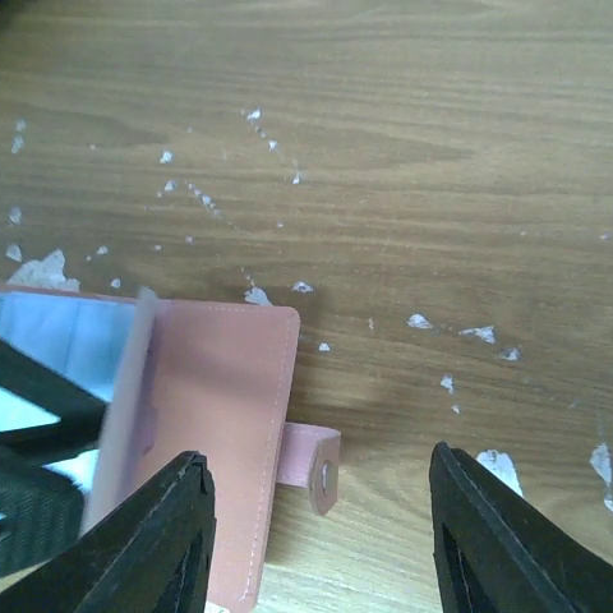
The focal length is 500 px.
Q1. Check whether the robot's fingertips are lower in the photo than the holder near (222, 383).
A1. Yes.

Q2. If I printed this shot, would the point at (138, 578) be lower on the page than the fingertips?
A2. Yes.

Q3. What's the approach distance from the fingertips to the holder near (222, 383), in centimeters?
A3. 5 cm.

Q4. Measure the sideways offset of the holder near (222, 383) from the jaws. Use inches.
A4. 1 in left.

